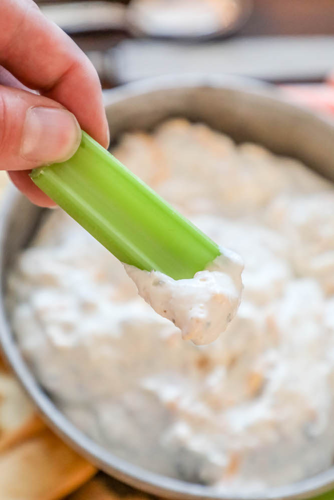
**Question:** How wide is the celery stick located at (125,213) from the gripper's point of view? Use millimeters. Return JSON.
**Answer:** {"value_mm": 20}

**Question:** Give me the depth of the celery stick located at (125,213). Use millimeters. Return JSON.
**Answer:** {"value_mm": 219}

